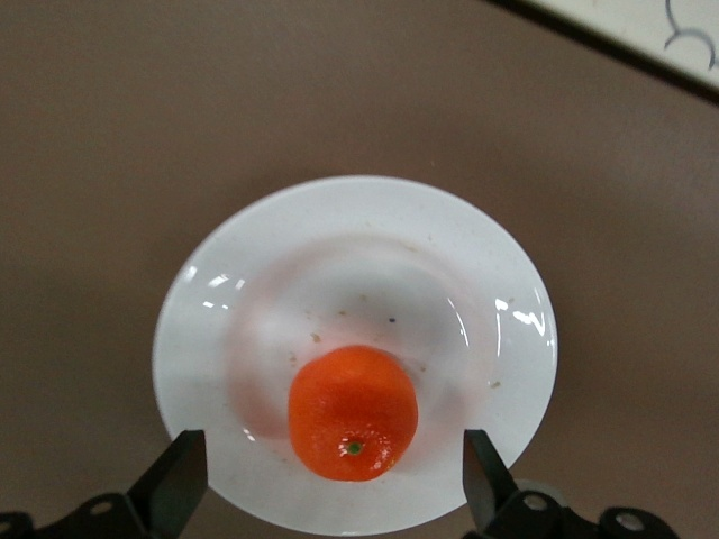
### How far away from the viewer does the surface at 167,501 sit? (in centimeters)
12.2 centimeters

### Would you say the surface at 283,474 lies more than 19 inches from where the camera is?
no

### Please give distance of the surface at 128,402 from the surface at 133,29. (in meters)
0.211 meters

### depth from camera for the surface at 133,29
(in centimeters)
20.9 centimeters

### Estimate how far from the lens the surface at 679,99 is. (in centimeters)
24.1 centimeters

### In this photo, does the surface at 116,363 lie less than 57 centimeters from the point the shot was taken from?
yes

